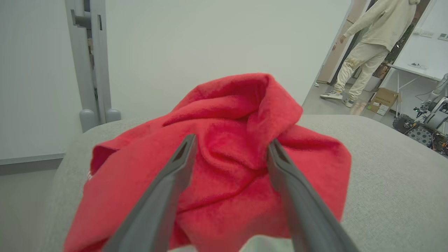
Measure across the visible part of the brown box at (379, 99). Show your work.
Physical span ~ 30.7 cm
Opposite edges: (373, 94), (390, 107)
Span in the image = sqrt((390 - 373)**2 + (107 - 94)**2) = 21 px
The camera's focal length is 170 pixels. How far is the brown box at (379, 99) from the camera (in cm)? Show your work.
Distance = focal length * physical span / span in the image = 170 * 30.7 / 21 = 248.5 cm
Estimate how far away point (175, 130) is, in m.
0.128
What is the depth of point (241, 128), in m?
0.134
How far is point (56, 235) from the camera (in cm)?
16.2
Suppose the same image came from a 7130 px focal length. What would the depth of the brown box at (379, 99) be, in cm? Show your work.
Distance = focal length * physical span / span in the image = 7130 * 30.7 / 21 = 10423.4 cm
